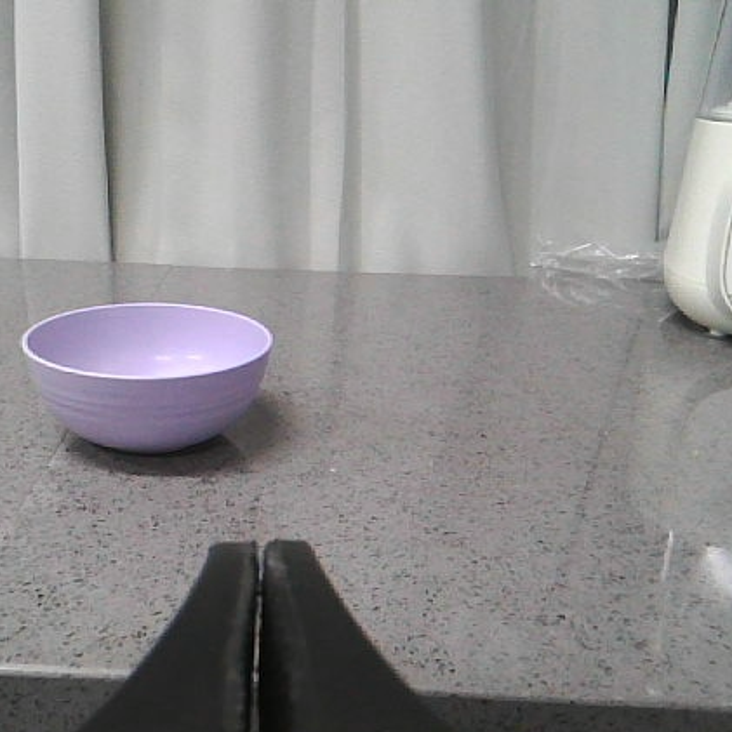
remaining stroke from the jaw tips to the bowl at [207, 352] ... 15.3 inches
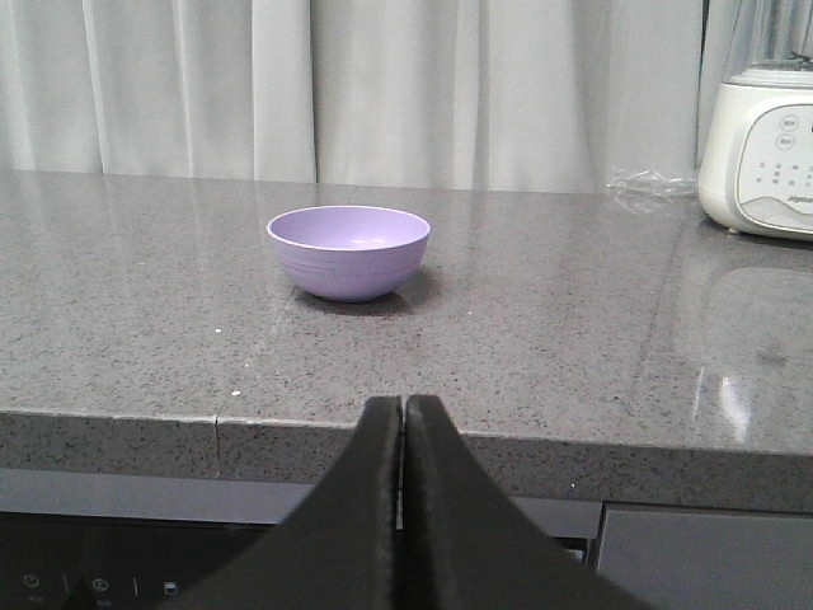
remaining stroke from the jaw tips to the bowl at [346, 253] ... 13.1 inches
